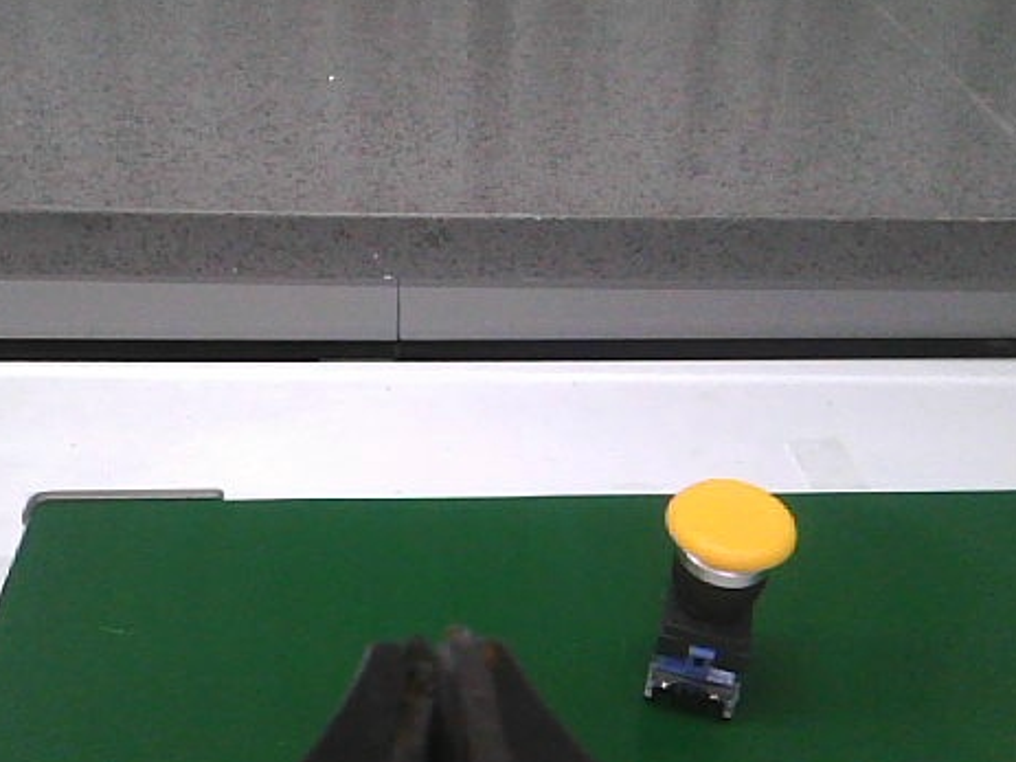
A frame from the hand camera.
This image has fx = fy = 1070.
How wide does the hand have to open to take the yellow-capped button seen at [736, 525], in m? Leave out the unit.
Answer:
0.039
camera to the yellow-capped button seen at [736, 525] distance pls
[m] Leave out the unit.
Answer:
0.335
